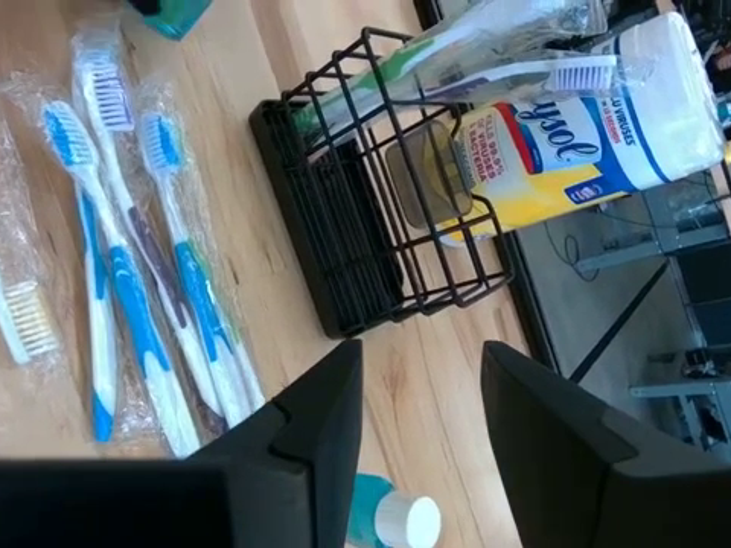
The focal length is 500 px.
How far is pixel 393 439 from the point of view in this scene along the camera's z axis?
339 millimetres

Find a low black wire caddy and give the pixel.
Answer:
[376,227]

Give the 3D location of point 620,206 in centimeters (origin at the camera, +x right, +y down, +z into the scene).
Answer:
(174.2, -46.2, 332.2)

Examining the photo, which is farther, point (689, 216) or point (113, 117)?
point (689, 216)

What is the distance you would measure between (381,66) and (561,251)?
297.7 cm

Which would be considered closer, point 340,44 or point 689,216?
point 340,44

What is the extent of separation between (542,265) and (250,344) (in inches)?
105.53

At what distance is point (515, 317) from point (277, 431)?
47.4 centimetres

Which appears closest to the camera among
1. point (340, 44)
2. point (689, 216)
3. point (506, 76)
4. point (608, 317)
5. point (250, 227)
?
point (506, 76)

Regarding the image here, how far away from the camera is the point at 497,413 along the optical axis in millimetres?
93

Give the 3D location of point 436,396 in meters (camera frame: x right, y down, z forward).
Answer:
(0.055, 0.095, 0.384)

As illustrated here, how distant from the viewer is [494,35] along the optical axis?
7.96 inches

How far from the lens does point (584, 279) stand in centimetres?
313.3

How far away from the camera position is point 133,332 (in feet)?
0.724

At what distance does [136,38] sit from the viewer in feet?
0.886

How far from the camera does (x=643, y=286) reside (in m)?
4.035

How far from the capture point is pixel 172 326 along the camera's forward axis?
0.233m

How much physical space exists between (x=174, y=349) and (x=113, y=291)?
0.037 meters
